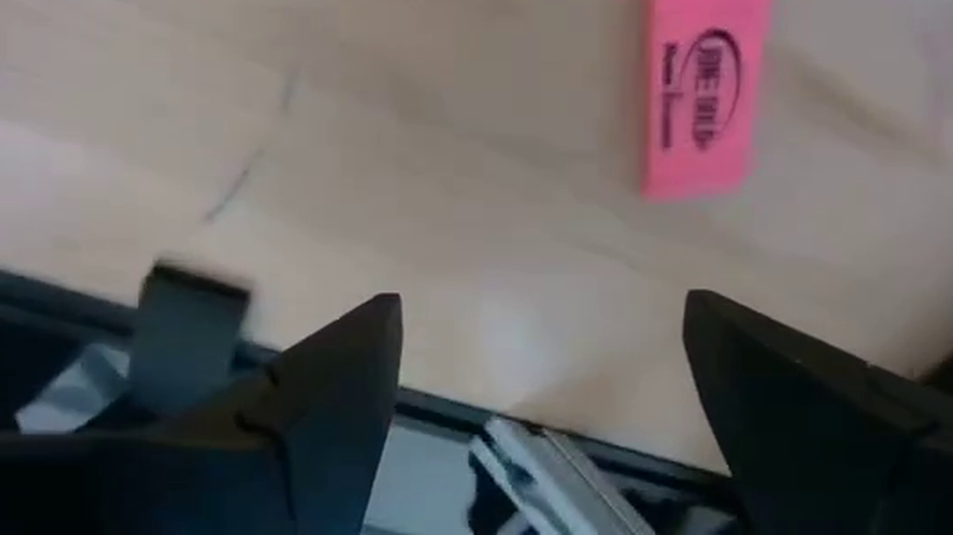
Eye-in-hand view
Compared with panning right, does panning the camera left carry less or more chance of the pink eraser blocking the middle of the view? less
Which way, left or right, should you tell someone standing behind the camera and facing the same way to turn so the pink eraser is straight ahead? right
